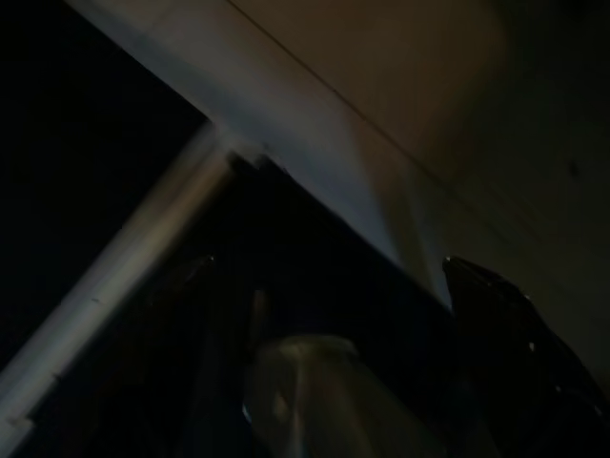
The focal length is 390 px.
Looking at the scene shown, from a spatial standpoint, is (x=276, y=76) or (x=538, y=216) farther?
(x=538, y=216)

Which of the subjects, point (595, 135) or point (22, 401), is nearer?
point (22, 401)

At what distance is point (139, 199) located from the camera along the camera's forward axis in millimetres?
545

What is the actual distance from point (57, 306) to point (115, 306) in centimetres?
7.0

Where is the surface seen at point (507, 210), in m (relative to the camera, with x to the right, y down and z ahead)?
(0.401, -0.036, 0.787)

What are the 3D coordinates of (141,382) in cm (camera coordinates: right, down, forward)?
(-2.9, 2.7, 6.8)

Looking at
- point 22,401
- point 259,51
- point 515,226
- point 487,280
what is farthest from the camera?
point 515,226

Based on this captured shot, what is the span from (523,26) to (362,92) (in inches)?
17.20

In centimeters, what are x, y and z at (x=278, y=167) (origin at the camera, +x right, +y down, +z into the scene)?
(-4.7, -9.4, 60.5)

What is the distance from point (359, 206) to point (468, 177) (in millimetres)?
263

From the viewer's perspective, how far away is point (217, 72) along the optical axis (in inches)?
23.04

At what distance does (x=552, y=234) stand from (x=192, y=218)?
719 mm

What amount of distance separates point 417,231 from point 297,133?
273mm

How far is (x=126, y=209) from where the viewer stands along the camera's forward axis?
0.540 m

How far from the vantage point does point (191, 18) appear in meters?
0.579

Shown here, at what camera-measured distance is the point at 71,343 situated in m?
0.514

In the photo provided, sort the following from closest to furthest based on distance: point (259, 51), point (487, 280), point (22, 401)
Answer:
point (487, 280) → point (22, 401) → point (259, 51)

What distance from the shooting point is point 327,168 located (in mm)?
629

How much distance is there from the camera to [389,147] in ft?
2.238

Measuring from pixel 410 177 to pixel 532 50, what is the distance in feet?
1.389

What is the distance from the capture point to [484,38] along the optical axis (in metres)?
0.797

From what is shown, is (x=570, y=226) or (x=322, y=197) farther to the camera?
(x=570, y=226)

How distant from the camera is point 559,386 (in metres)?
0.067
